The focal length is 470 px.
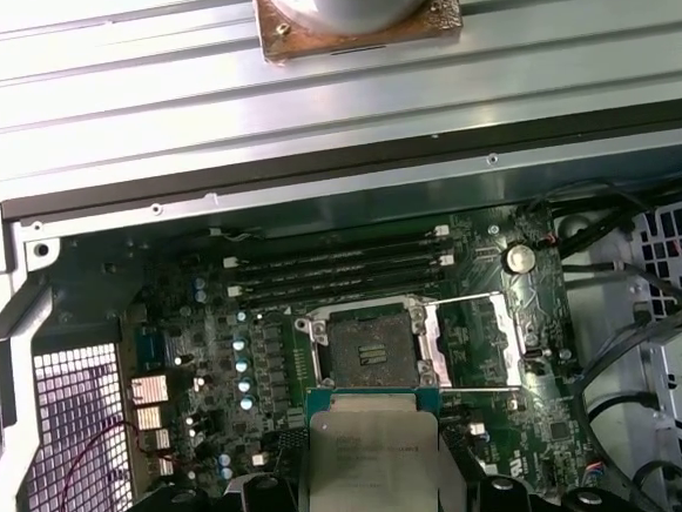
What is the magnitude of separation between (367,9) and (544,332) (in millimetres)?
265

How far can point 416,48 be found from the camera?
0.369 meters

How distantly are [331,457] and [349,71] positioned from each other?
302 millimetres

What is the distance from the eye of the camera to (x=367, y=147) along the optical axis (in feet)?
0.616

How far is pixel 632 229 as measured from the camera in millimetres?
341

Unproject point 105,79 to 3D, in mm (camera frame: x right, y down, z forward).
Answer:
(-188, -141, 374)

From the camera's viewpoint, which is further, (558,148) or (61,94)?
(61,94)

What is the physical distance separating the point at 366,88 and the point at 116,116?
199mm

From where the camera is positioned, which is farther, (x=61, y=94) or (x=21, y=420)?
(x=61, y=94)

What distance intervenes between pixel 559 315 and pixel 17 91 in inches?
17.73

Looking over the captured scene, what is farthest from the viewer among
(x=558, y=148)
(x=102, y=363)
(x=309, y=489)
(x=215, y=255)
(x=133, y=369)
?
(x=215, y=255)

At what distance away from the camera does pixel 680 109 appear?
18.6 cm

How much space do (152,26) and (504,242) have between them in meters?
0.325

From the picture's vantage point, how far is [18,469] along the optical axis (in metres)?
0.189

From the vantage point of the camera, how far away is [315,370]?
0.320m

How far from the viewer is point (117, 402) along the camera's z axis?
29.0cm

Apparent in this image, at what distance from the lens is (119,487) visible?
27.7cm

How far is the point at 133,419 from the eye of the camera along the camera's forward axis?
0.300 m

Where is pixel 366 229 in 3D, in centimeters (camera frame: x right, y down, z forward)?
(1.9, -1.9, 33.4)

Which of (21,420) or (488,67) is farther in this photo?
(488,67)

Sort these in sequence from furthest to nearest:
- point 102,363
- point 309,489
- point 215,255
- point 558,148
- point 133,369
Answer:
1. point 215,255
2. point 133,369
3. point 102,363
4. point 558,148
5. point 309,489

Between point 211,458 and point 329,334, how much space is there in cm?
11.9

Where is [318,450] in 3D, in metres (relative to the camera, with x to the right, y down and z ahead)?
(-0.008, 0.066, 0.157)
